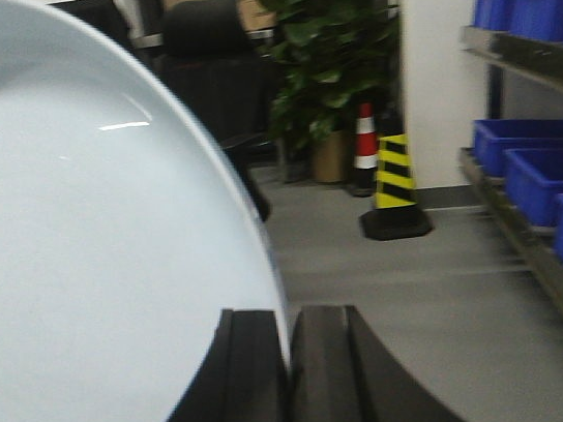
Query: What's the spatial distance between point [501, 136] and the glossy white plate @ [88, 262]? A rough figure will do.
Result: 2.3 metres
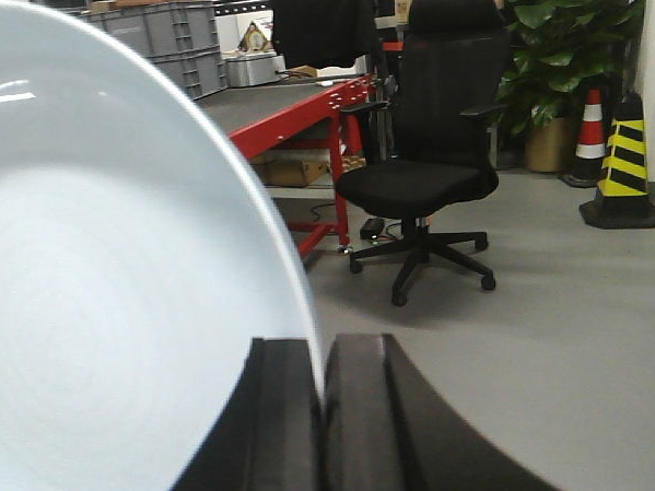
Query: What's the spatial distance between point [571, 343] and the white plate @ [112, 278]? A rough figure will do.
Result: 1.9 metres
